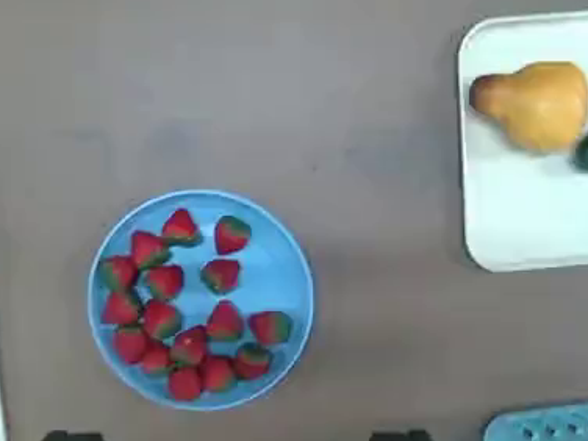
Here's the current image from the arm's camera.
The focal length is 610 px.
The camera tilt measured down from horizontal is 84 degrees.
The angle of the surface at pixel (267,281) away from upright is 86 degrees.
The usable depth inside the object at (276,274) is 2.3 centimeters.
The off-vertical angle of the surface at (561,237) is 90 degrees.
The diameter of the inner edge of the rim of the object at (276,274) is 18.9 centimeters.
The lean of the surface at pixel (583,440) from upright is 2 degrees.
